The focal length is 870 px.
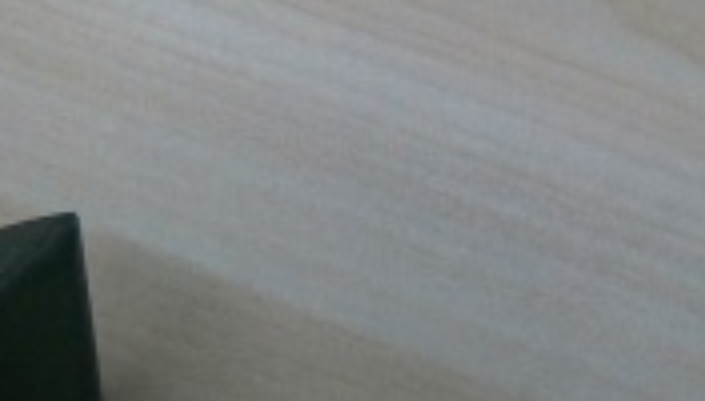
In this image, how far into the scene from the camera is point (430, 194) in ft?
0.36

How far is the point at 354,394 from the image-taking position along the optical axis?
0.10m

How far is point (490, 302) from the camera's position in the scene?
4.04 inches

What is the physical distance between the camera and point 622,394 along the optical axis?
9.6cm

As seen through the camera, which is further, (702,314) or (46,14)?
(46,14)

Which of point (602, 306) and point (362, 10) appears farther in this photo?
point (362, 10)

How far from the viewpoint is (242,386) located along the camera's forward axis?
0.331ft

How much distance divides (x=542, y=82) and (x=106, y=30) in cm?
6.1

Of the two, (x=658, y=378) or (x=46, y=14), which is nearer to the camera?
(x=658, y=378)

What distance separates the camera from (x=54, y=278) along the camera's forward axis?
0.252 ft

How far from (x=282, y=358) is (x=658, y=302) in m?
0.04

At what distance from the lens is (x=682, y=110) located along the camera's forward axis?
0.11 meters

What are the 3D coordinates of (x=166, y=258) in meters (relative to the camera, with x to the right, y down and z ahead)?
(-0.022, 0.007, 0.109)

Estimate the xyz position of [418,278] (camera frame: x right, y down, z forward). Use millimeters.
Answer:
(8, 9, 105)

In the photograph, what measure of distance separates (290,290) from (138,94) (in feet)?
0.12

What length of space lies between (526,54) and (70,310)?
0.07 m

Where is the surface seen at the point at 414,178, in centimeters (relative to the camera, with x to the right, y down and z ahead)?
(0.8, -0.3, 11.1)

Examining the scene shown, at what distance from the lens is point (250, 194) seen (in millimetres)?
112

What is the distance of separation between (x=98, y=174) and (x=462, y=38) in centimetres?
5.1

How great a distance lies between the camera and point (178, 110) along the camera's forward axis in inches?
4.65
